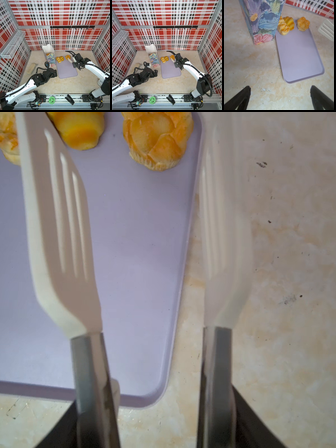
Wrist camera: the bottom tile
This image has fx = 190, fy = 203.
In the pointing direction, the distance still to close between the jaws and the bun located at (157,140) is 0.196 meters.
